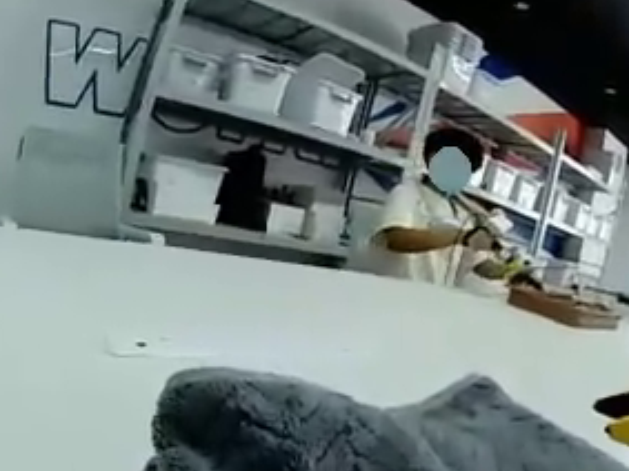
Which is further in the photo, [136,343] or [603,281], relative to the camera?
[603,281]

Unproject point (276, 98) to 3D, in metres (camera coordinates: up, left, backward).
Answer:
(0.648, 0.190, -2.170)

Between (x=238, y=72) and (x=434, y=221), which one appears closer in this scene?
(x=434, y=221)

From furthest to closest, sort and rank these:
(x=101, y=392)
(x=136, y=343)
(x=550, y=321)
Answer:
1. (x=550, y=321)
2. (x=136, y=343)
3. (x=101, y=392)

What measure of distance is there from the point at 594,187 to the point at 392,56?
9.354 feet

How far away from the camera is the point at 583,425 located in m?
0.39

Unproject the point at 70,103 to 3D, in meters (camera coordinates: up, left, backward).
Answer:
(0.736, 1.334, -2.234)

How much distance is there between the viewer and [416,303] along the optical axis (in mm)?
961

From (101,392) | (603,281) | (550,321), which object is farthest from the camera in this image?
(603,281)

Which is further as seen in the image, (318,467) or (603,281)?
(603,281)

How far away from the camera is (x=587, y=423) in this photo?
39.8cm

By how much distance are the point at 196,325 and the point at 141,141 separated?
1598 millimetres

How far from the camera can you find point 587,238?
420.0 cm

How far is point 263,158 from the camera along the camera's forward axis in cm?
254.7

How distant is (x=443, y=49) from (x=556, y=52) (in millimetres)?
1542

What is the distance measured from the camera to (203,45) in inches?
97.43

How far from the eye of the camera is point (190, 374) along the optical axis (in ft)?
0.60

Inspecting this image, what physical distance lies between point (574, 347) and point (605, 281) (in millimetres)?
4772

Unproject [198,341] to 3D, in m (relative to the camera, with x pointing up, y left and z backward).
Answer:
(-0.100, 0.115, -0.445)

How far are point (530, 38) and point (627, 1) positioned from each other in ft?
3.26

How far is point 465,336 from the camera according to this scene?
721 millimetres

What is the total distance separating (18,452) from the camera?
19.3 centimetres

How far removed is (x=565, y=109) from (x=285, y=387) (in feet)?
16.92
